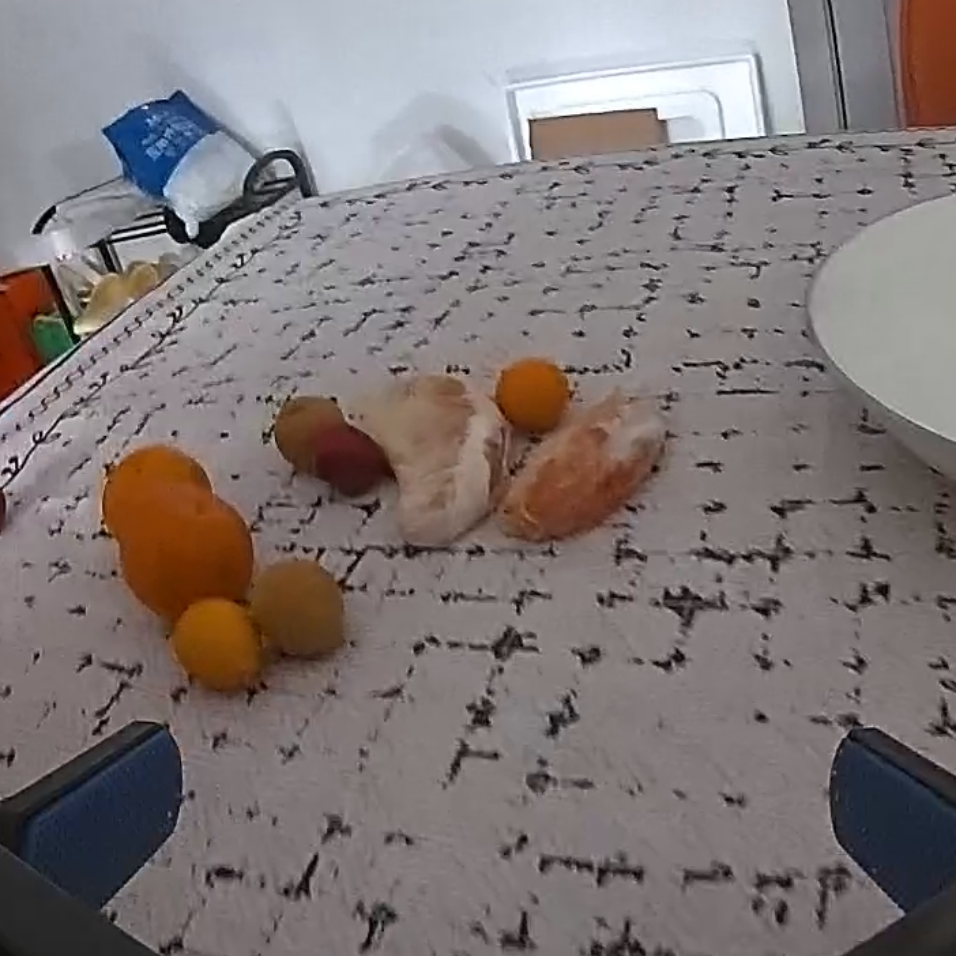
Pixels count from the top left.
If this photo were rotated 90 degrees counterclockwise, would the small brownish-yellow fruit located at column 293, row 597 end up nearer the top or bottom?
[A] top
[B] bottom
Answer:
[B]
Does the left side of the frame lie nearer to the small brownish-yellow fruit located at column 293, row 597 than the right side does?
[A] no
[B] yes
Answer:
[B]
